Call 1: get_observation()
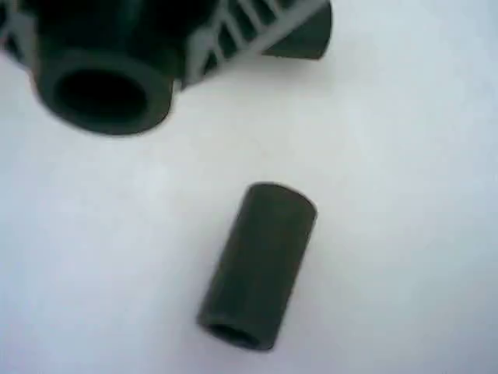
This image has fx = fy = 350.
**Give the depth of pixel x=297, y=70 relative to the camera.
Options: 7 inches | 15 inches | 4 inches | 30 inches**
7 inches

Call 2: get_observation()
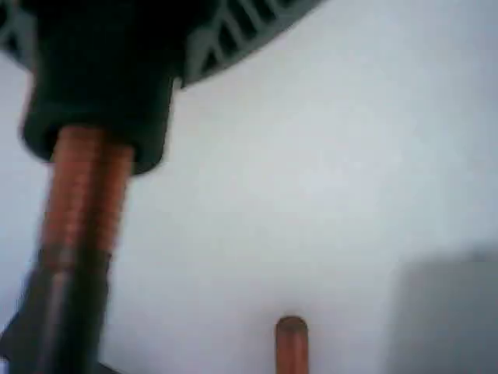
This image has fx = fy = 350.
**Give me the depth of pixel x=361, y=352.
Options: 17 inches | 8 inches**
8 inches

